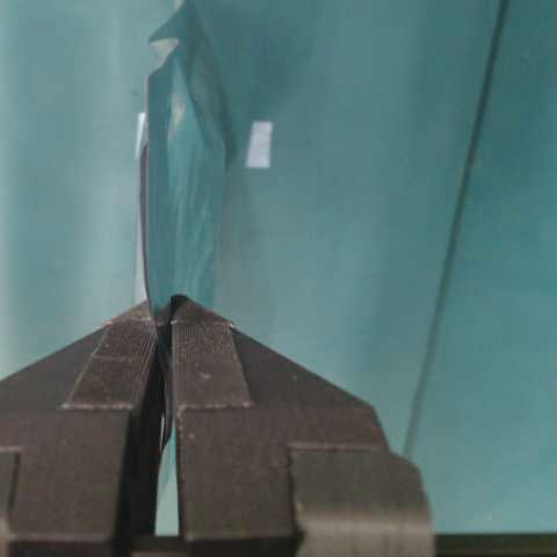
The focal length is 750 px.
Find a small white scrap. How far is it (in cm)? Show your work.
Location: (259, 147)
Opposite edges: (257, 167), (261, 120)
Apparent size = √((261 − 257)² + (167 − 120)²) = 47 px
Physical size ≈ 1.8 cm
Distance = focal length × physical size ÷ apparent size = 750 × 1.8 ÷ 47 = 28.7 cm
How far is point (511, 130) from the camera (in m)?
0.303
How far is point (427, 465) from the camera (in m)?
0.369
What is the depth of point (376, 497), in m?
0.077
